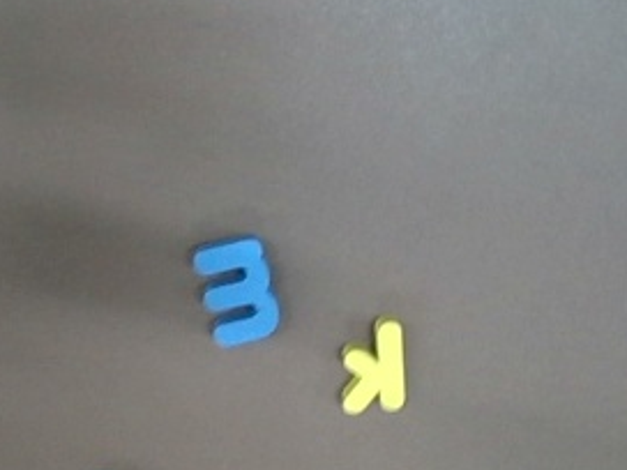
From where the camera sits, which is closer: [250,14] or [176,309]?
[250,14]

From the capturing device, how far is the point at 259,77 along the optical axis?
0.297 metres

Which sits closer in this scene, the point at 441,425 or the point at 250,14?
the point at 250,14

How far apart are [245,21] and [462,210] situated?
98mm

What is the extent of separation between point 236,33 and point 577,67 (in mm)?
113

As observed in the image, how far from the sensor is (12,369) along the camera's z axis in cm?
31.8

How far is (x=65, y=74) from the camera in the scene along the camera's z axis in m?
0.292

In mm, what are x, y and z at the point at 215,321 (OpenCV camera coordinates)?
(-36, 31, 318)

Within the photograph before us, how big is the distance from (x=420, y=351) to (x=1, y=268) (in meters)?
0.153

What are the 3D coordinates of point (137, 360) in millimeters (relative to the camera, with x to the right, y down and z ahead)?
(-64, 46, 320)

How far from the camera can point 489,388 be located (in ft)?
1.091

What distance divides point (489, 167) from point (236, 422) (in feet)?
0.423

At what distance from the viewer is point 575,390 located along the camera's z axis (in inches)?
13.19

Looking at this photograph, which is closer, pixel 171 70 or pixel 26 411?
pixel 171 70

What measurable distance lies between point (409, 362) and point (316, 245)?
0.182 ft

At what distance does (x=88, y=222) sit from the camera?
306mm

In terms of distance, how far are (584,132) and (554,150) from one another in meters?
0.011

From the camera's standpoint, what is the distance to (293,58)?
0.296 m

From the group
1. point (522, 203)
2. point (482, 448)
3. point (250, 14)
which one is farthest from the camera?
point (482, 448)

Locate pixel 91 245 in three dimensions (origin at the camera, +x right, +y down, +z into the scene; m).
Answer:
(-0.078, 0.004, 0.308)

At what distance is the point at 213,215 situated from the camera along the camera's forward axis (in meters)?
0.308

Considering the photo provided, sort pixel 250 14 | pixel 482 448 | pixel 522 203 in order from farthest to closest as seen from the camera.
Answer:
pixel 482 448 → pixel 522 203 → pixel 250 14

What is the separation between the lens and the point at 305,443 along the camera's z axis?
13.12 inches
